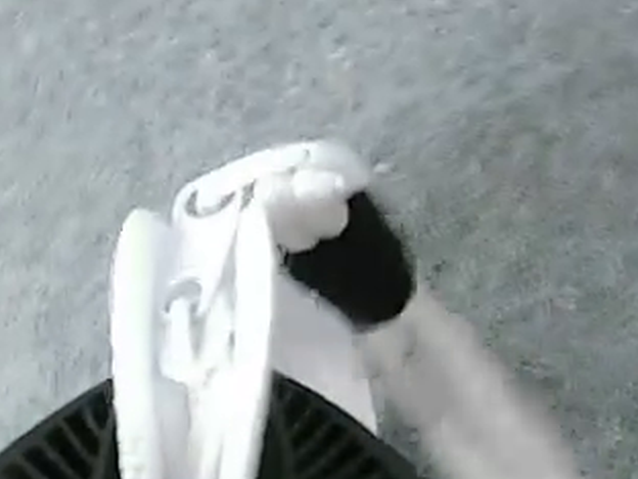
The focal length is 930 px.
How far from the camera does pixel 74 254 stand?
15.65 inches

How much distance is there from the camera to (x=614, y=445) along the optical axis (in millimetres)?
302

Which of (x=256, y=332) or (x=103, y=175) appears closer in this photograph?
(x=256, y=332)

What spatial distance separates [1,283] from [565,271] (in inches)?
9.41

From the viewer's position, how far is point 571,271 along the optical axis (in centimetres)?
32.6

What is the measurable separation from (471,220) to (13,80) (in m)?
0.243

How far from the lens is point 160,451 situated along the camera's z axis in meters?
0.114

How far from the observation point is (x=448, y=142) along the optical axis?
0.359 meters

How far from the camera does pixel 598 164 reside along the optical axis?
1.106 feet

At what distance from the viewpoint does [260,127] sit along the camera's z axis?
390 millimetres

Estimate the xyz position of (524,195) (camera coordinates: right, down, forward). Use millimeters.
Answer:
(73, -16, 341)

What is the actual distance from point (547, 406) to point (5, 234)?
247mm

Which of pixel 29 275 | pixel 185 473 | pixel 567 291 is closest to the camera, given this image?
pixel 185 473

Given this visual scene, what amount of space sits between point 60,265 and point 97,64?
102 mm

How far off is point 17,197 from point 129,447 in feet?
1.088

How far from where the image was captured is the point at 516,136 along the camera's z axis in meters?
0.351

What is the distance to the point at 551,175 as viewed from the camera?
341mm

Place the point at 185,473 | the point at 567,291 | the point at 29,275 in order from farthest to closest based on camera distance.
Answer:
the point at 29,275 > the point at 567,291 > the point at 185,473

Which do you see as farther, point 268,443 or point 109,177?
point 109,177

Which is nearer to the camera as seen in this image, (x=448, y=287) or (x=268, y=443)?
(x=268, y=443)

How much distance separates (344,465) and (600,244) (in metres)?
0.236

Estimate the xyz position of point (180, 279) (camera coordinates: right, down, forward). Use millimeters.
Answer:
(-20, 6, 130)

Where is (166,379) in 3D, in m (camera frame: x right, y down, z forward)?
(-0.020, 0.018, 0.120)
